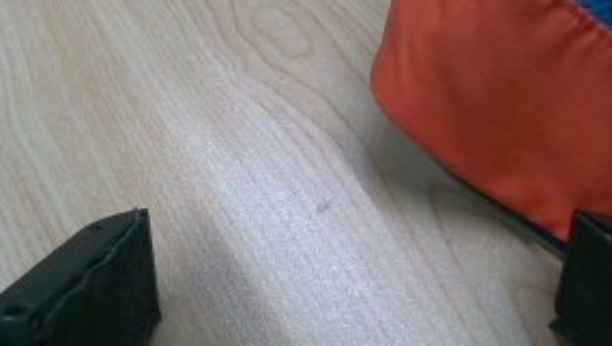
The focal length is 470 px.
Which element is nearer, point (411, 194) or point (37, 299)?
point (37, 299)

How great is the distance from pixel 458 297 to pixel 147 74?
0.103 m

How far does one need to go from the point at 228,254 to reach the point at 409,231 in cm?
4.2

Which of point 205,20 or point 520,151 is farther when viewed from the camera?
point 205,20

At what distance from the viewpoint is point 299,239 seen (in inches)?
4.25

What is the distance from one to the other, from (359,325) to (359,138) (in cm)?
4.8

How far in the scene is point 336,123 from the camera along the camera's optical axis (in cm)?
12.5

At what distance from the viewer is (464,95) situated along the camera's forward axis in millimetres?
92

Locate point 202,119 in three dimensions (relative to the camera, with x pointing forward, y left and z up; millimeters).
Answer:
(127, 28, 14)

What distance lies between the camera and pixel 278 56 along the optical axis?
5.43 inches

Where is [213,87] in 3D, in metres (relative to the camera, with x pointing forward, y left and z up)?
(0.133, 0.026, 0.024)

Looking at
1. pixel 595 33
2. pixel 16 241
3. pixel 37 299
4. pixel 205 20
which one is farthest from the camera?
pixel 205 20

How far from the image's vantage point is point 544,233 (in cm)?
10.4

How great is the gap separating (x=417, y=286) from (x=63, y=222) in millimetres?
85

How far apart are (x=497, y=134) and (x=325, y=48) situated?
0.063 m

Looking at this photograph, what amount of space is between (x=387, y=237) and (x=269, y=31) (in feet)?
0.244

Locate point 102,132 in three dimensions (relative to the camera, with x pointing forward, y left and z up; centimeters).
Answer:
(12.6, 5.4, 1.1)

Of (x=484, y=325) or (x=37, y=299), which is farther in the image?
(x=484, y=325)

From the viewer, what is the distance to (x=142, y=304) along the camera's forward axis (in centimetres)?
8.2

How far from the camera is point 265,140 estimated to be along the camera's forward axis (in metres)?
0.123

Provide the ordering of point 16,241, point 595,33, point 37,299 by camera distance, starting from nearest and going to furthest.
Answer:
point 37,299, point 595,33, point 16,241

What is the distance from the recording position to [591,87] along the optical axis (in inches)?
3.48

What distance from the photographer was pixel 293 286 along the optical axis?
10.2cm
